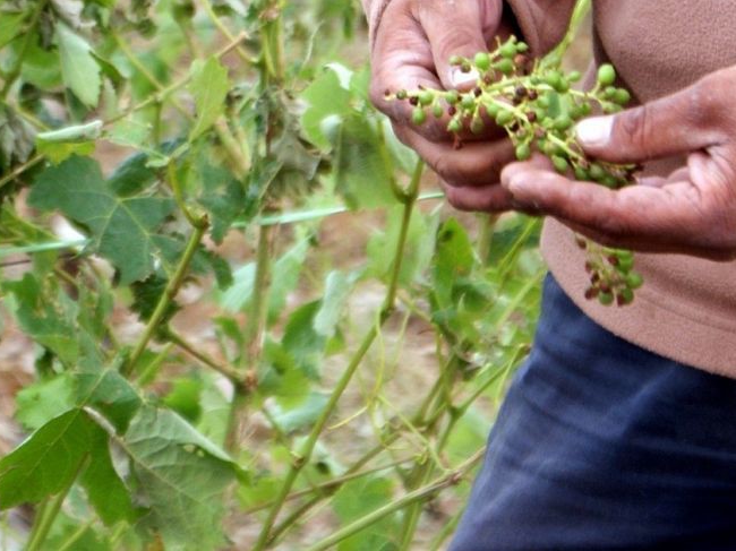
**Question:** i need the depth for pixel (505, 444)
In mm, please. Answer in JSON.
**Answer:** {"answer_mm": 1253}

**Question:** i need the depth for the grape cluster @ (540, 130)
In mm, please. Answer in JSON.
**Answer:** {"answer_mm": 996}

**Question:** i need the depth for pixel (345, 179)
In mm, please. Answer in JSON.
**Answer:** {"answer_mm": 1354}

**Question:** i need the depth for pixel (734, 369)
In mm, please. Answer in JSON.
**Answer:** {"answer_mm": 1105}

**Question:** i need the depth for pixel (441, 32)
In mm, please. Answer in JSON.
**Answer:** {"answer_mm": 1093}

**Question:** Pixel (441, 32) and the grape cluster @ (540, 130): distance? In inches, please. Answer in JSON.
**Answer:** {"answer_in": 4.5}

